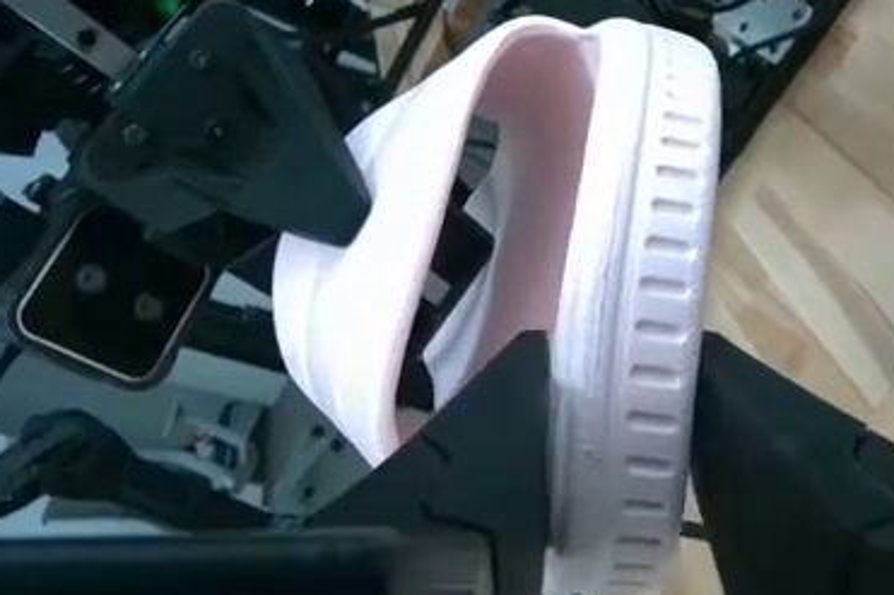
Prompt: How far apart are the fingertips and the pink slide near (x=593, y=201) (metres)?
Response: 0.026m

